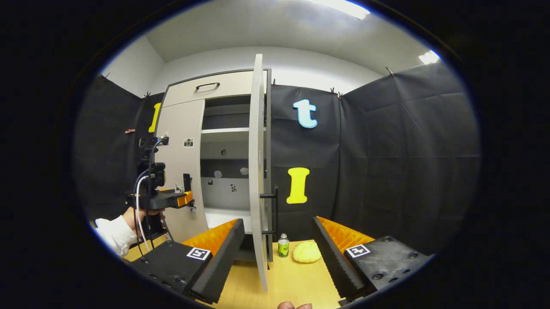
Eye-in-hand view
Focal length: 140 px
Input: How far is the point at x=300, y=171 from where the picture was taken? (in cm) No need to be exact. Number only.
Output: 94
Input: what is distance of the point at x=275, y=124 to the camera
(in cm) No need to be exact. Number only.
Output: 92
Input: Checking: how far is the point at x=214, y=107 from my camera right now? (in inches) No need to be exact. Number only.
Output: 22
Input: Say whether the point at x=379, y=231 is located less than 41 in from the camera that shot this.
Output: yes
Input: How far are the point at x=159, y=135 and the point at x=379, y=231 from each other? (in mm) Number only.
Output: 1290
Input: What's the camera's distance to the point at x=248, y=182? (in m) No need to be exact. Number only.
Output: 0.74
